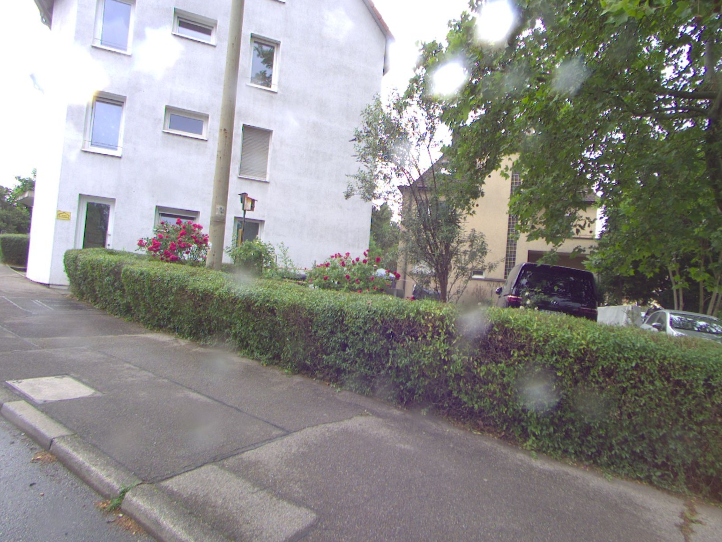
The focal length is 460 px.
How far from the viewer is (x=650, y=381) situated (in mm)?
3270

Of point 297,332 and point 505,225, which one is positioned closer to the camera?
point 297,332

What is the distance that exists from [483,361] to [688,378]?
1571 millimetres

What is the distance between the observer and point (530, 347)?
151 inches

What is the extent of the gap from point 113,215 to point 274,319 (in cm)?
961

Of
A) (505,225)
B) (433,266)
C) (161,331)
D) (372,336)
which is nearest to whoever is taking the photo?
(372,336)

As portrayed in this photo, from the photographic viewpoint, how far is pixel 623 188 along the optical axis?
6.31m

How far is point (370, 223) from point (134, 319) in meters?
8.62

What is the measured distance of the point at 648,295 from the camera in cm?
2191

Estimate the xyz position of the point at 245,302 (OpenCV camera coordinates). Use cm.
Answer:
(-152, 40, 620)

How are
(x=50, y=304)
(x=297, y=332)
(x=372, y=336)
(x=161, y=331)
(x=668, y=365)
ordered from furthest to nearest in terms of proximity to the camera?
1. (x=50, y=304)
2. (x=161, y=331)
3. (x=297, y=332)
4. (x=372, y=336)
5. (x=668, y=365)

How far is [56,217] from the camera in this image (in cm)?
1256

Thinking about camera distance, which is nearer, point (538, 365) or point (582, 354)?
point (582, 354)

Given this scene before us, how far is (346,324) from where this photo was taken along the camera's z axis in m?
5.03

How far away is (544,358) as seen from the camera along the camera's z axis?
12.1 feet

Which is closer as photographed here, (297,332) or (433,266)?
(297,332)

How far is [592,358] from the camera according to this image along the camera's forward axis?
3.52m

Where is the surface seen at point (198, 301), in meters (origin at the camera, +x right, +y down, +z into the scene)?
(-2.37, 0.43, 6.90)

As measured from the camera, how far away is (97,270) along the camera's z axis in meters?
9.31

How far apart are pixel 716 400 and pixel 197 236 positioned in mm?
8986

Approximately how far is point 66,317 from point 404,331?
6693 millimetres

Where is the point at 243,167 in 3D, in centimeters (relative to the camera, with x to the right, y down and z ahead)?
(-358, -303, 1440)

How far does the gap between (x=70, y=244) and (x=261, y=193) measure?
205 inches
